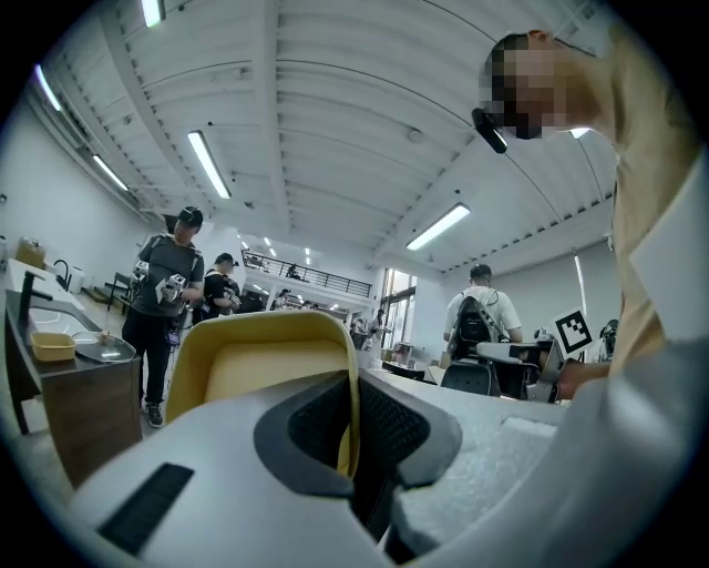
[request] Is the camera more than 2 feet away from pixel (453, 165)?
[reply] Yes.
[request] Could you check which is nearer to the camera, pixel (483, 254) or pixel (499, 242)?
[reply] Pixel (499, 242).
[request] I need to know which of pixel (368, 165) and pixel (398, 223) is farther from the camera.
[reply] Pixel (398, 223).
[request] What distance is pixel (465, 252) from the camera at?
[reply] 9.6 feet.
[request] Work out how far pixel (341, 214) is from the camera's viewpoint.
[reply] 8.9 feet.
